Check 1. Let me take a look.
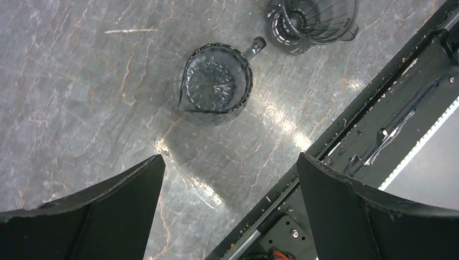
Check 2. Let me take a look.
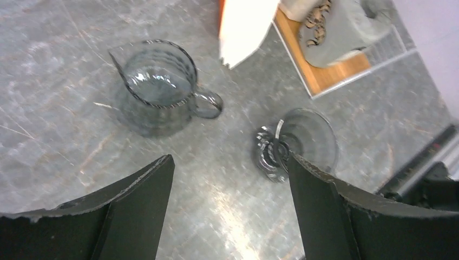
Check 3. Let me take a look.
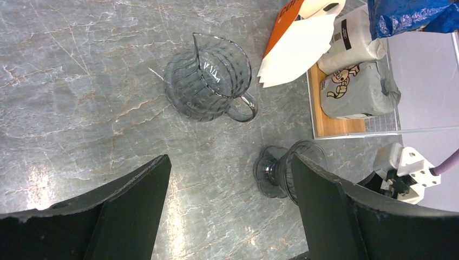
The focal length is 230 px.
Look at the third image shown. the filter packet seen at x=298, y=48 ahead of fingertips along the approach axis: 28.0 cm.
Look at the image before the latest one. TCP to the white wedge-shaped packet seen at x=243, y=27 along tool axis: 25.3 cm.
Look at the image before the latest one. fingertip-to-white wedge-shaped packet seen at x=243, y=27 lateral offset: 1.8 cm to the right.
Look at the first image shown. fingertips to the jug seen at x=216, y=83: 21.9 cm.
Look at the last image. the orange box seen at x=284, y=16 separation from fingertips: 38.2 cm.
